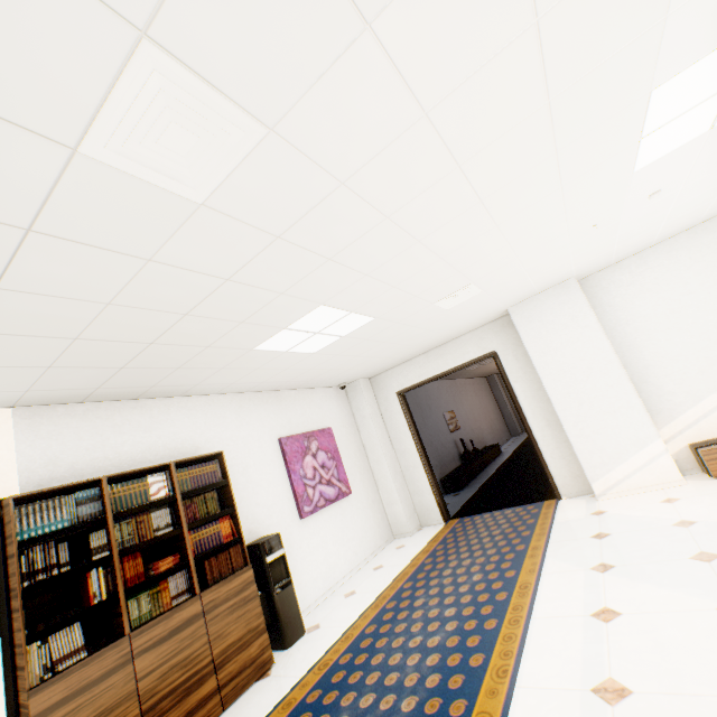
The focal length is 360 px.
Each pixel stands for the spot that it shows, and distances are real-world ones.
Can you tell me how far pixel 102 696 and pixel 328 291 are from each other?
11.1 feet

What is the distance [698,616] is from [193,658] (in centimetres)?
379

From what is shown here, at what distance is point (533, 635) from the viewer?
268 centimetres

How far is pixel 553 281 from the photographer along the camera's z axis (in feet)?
16.7

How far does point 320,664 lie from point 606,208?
4.94 meters

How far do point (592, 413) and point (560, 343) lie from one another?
3.51 feet

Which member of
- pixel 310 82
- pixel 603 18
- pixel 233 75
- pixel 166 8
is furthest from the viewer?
pixel 603 18

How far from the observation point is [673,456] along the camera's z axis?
4844mm

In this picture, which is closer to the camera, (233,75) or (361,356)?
(233,75)

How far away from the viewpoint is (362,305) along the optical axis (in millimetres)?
3559

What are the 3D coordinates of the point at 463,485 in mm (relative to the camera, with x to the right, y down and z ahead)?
(2611, 3170, 8938)

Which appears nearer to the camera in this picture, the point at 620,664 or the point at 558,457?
the point at 620,664

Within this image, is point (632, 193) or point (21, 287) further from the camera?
point (632, 193)

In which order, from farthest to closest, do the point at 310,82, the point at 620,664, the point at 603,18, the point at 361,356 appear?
the point at 361,356 → the point at 620,664 → the point at 603,18 → the point at 310,82

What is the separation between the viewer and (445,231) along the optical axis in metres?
2.71

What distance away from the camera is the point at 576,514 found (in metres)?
4.72

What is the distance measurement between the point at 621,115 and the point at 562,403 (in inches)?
158

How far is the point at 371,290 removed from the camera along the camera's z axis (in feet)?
10.8

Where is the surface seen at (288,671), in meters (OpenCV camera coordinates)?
(-0.66, 2.94, 3.37)

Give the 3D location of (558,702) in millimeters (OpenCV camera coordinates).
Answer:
(1144, 1971, 2051)

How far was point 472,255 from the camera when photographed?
3.31 meters

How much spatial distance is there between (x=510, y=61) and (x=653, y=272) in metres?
4.93

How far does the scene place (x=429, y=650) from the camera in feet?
9.61
